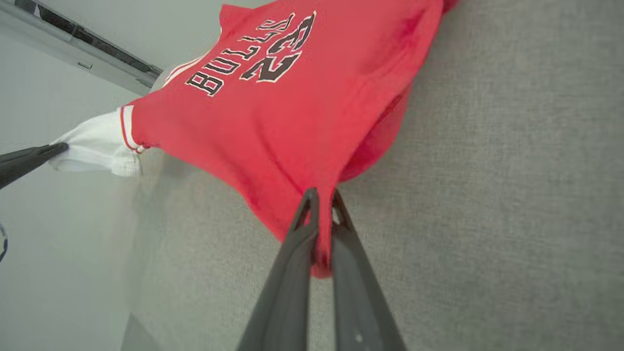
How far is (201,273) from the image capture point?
272mm

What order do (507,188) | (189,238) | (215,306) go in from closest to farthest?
(507,188)
(215,306)
(189,238)

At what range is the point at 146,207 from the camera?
399mm

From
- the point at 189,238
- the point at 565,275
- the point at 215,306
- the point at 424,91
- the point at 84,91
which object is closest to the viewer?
the point at 565,275

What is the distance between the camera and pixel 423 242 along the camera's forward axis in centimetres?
16.1

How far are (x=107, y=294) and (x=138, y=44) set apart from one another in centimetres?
83.3

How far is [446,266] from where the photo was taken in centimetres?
15.0

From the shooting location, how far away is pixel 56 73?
75.0cm

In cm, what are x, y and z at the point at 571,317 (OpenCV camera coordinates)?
(13.3, 7.3, 11.4)

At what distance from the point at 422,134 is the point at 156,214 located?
39.0 cm

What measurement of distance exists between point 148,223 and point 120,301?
137 millimetres

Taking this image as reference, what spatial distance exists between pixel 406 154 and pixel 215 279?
0.23m

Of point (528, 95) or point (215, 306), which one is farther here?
point (215, 306)

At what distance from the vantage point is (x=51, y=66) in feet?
2.45

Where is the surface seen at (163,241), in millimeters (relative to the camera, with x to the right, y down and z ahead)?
(-209, 96, 336)

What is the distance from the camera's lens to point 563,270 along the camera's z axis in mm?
121

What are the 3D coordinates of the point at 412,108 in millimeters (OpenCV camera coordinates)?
(84, -53, 197)

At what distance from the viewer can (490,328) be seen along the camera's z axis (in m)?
0.13

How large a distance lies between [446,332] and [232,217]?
21.8 cm

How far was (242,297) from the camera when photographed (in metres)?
0.23

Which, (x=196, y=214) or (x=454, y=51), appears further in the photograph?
(x=196, y=214)

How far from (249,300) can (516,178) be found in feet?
0.76
